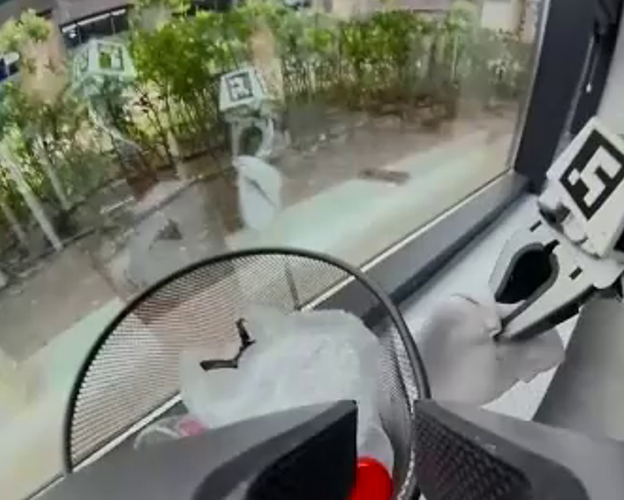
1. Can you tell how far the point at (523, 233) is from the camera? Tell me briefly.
The z-distance from the camera to the point at (523, 233) is 21.5 cm.
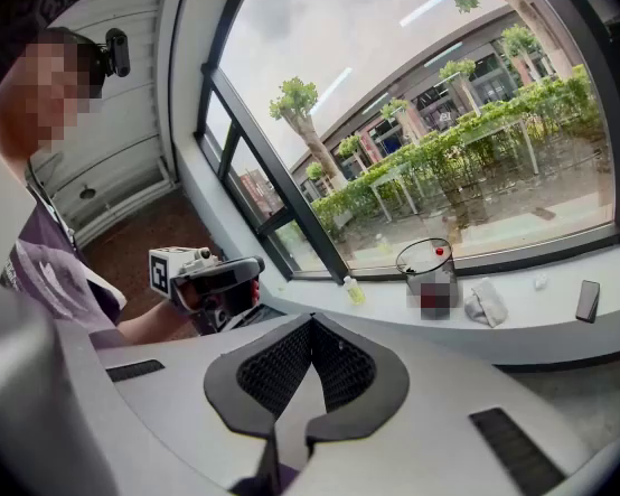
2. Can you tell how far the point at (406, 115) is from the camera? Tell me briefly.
The z-distance from the camera to the point at (406, 115) is 48.4 cm.
